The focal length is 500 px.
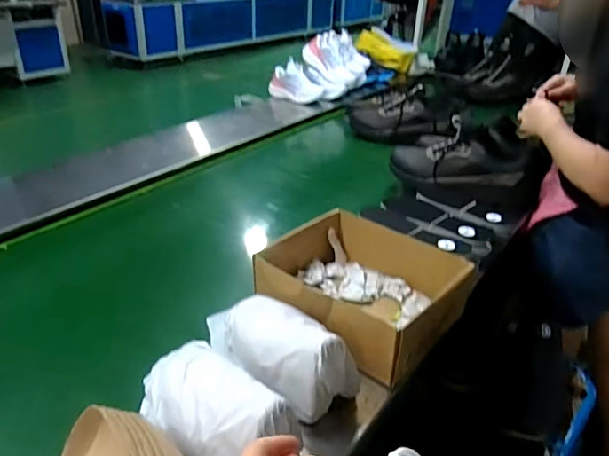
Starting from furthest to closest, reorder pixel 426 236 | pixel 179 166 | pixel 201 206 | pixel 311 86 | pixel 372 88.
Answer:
1. pixel 372 88
2. pixel 311 86
3. pixel 179 166
4. pixel 201 206
5. pixel 426 236

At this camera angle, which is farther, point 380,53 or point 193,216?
point 380,53

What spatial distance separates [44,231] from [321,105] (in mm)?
1055

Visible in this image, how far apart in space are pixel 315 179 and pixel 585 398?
799mm

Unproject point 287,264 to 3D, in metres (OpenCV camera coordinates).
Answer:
(-0.028, 0.060, 0.808)

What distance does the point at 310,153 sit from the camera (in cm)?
182.0

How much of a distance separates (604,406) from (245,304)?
1064 millimetres

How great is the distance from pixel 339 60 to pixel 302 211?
2.774 feet

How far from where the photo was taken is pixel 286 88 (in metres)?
1.780

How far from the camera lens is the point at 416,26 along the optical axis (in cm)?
213.3

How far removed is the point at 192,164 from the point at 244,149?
18.5 cm

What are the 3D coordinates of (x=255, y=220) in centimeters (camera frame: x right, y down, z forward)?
(-11.1, -1.7, 112.6)

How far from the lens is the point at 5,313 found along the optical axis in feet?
2.757

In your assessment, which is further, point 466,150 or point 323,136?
point 323,136

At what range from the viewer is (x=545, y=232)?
1.028m

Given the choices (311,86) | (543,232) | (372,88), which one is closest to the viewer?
(543,232)

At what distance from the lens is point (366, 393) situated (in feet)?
2.115

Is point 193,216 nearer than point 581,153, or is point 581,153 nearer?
point 581,153

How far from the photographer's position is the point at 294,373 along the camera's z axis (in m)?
0.575

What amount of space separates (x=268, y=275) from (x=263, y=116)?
1.018 metres

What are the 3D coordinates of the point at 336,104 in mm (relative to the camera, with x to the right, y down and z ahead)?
(116, -444, 1786)

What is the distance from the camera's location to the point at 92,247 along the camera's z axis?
98.7cm

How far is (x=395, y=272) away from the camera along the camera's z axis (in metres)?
0.840
